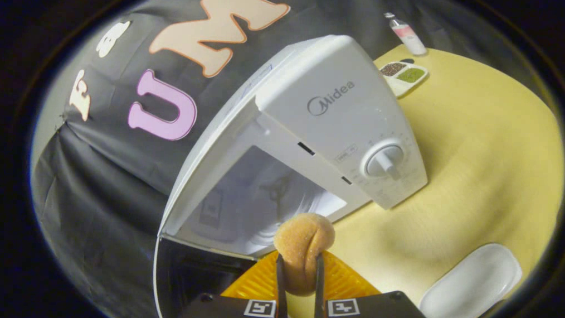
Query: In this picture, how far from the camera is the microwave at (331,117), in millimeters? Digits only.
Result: 121
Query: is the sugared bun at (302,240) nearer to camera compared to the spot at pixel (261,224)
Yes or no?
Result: yes
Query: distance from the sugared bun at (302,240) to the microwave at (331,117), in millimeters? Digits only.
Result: 104
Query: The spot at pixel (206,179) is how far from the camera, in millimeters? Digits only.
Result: 182
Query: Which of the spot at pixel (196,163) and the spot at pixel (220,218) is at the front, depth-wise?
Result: spot at pixel (196,163)
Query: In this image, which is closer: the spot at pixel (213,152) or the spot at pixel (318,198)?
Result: spot at pixel (213,152)
